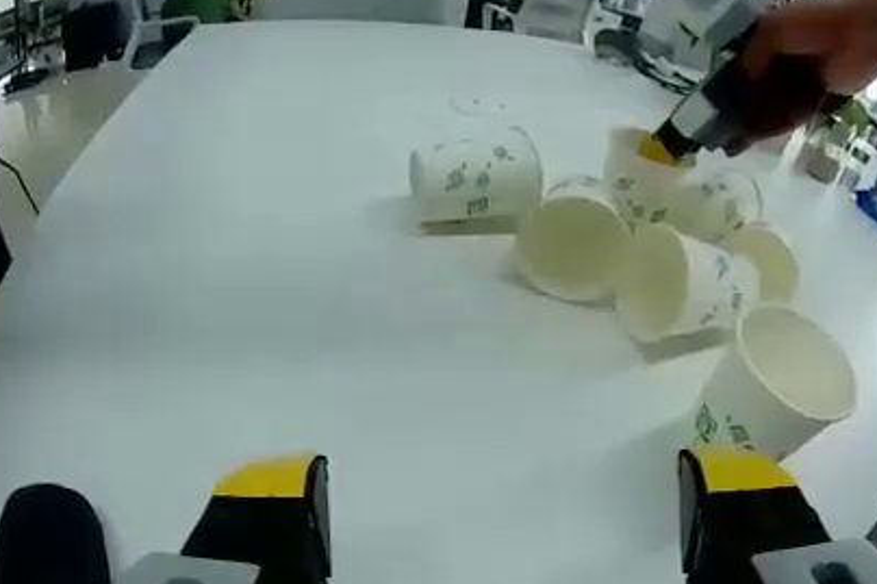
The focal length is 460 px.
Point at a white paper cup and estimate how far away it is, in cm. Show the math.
Position in the image: (487, 174)
Endpoints: (412, 178), (542, 167)
Size in the image = √((542 - 412)² + (178 - 167)²) = 130 px
Actual size ≈ 9.4 cm
Distance = focal length × actual size / size in the image = 460 × 9.4 / 130 = 33.3 cm
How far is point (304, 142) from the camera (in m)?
0.422
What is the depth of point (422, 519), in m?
0.170
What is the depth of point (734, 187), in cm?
38.3
